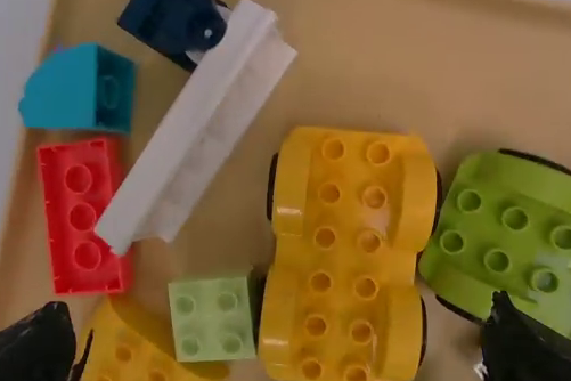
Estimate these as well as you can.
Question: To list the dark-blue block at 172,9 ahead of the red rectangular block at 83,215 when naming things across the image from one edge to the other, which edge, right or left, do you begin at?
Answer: Right.

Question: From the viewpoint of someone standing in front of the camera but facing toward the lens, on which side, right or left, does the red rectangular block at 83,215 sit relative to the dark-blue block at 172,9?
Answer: Right.

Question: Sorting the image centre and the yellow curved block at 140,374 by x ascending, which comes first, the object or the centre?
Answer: The object.

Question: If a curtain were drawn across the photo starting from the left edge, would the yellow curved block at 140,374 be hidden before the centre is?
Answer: Yes.

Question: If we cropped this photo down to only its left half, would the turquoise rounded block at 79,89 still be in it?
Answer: Yes.

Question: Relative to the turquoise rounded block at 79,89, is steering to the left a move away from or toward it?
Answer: Toward.

